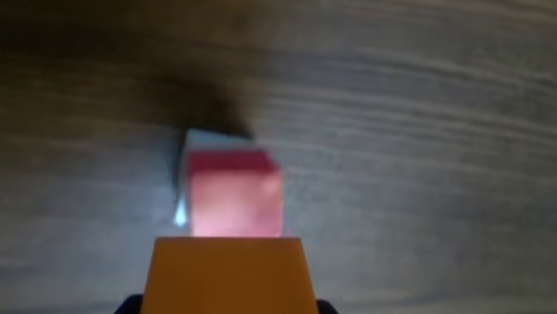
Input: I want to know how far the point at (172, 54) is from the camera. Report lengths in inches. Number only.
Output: 7.5
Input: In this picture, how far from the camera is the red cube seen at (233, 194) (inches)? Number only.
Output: 6.2
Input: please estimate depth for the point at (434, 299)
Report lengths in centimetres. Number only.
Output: 23.7
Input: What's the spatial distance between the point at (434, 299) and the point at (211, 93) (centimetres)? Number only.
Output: 12.5
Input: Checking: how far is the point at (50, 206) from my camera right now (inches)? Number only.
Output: 7.7
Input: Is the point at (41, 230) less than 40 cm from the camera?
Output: Yes
